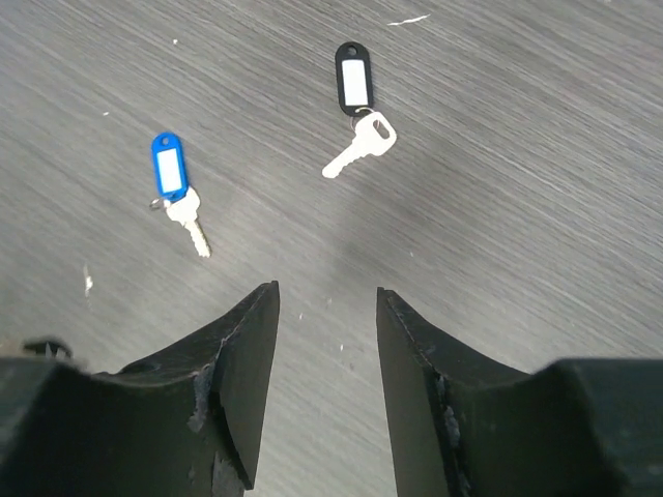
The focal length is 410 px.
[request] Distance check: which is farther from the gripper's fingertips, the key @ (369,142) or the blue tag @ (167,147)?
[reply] blue tag
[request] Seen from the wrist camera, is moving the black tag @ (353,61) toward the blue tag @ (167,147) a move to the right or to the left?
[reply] left
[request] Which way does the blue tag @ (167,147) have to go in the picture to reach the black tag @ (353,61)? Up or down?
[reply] up
